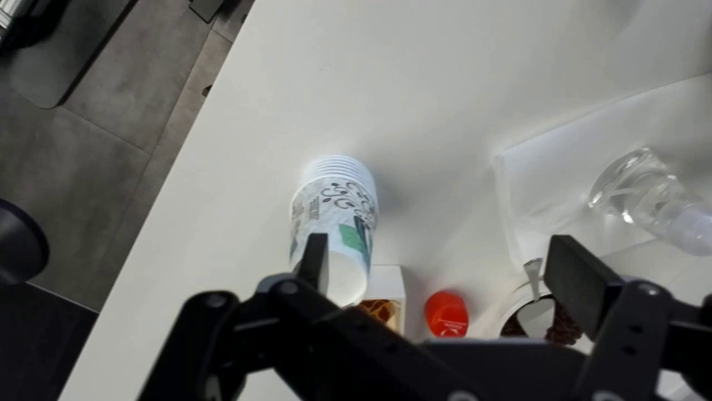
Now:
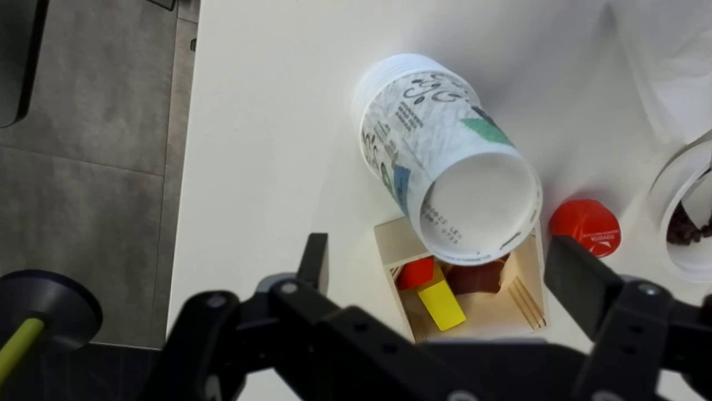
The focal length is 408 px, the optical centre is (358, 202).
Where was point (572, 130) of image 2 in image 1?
[453, 242]
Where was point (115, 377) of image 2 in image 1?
[37, 323]
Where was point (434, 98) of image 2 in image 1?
[335, 202]
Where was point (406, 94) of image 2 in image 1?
[323, 192]
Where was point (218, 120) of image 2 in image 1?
[202, 158]
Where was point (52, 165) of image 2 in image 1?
[54, 113]
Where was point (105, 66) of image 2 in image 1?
[134, 47]
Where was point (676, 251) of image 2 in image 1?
hidden
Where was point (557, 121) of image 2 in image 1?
[443, 232]
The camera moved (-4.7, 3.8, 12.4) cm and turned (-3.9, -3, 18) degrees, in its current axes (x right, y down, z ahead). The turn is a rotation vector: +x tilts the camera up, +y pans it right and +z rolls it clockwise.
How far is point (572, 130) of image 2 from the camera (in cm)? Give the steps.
In image 1: (453, 242)
Lens distortion: small
Corrected for the turn = (453, 242) rotated by (3.9, 3, -18) degrees = (479, 180)
Shift in x = 479 - 572 = -93 px
Pixels from centre = 479 - 358 = 121 px
Depth = (focal length * move right - pixels from centre * move ahead) / shift = (408 * (-4.7) - 121 * 12.4) / (-93) = (-1917.6 - 1500.4) / (-93) = -3418 / (-93) = 36.8 cm
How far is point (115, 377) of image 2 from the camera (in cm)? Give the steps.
In image 1: (37, 323)
Lens distortion: small
Corrected for the turn = (37, 323) rotated by (3.9, 3, -18) degrees = (122, 374)
Shift in x = 122 - 115 = 7 px, too small to triangulate
Estimated depth ≈ 155.8 cm
